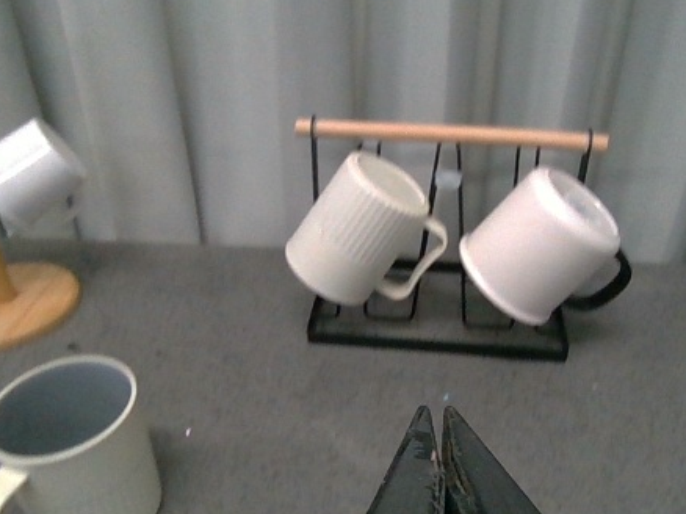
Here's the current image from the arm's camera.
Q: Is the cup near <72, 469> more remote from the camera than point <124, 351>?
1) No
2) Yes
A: 1
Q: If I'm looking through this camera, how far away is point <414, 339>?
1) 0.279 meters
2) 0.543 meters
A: 2
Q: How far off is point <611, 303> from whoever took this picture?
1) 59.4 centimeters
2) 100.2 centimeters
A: 1
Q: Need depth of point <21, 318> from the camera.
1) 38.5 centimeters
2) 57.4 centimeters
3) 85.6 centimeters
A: 2
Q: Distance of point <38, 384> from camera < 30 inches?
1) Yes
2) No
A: 1
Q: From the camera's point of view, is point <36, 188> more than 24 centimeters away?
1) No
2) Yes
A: 2
